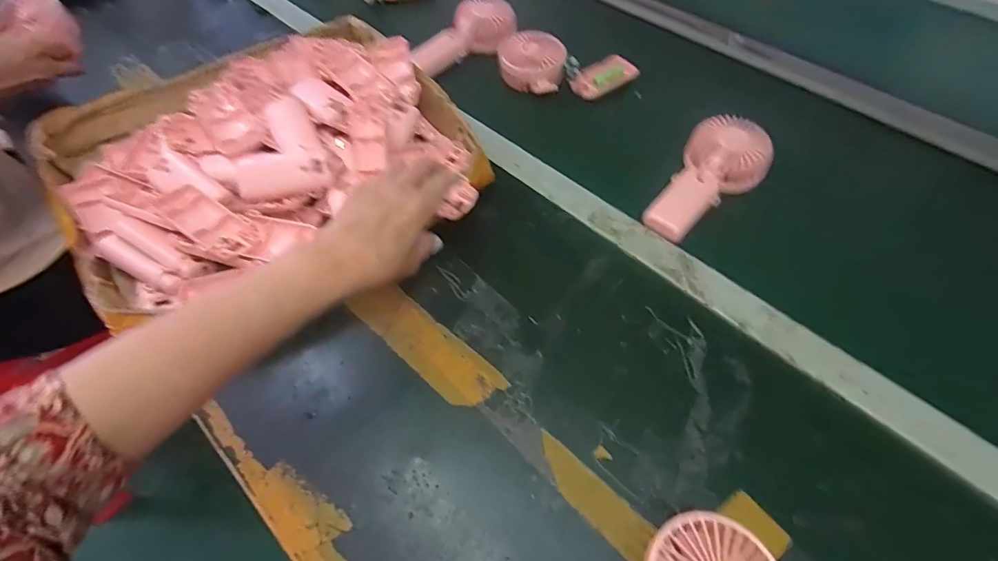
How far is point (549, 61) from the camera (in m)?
0.63
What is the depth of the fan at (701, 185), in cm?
52.0
